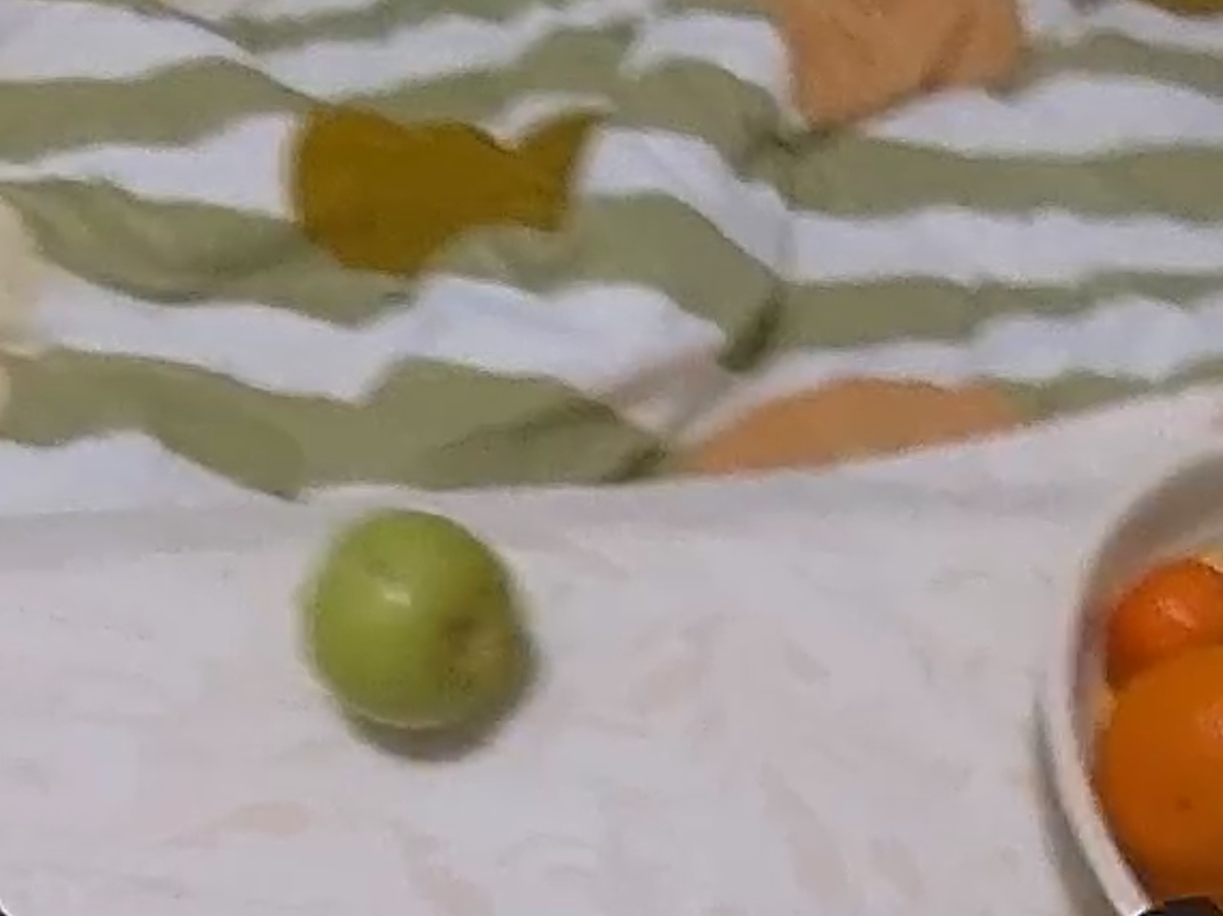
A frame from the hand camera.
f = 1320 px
Question: camera to the green fruit at pixel (419, 638) distance pls
Answer in a sentence.
Answer: The z-distance from the camera to the green fruit at pixel (419, 638) is 30.2 cm.

Question: Roughly how far is the striped flowered quilt at pixel (286, 144) from the green fruit at pixel (419, 638) in the actual scene? Answer in a sentence.
Answer: Going straight from the striped flowered quilt at pixel (286, 144) to the green fruit at pixel (419, 638) covers 49.9 cm.

Question: How wide does the hand have to open to take the green fruit at pixel (419, 638)? Answer in a sentence.
Answer: The span of the green fruit at pixel (419, 638) from edge to edge is 5.0 cm.

Question: What's the camera's distance to the striped flowered quilt? Answer in a sentence.
Answer: Measured from the camera, the striped flowered quilt is 71.9 cm away.

